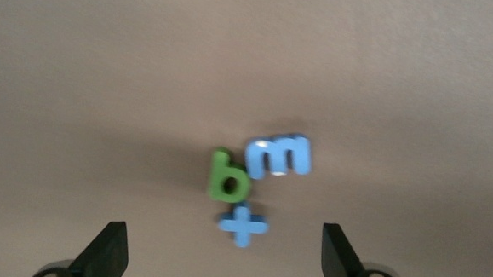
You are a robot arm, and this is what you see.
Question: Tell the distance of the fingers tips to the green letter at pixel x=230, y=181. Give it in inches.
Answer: About 1.8 inches straight-line.

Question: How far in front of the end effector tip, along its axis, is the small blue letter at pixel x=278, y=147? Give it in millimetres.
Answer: Close to 31 millimetres.

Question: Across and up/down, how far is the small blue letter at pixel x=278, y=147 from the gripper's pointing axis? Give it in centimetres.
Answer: The gripper should go 2.9 centimetres right and 4.2 centimetres up.

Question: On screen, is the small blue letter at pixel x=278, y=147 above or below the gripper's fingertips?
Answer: In the photo, the small blue letter at pixel x=278, y=147 is above the gripper's fingertips.

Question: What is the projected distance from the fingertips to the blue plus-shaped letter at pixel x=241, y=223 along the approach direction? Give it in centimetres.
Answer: 4.1 centimetres ahead.

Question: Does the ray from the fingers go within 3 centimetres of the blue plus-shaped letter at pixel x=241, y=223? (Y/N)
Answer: Y

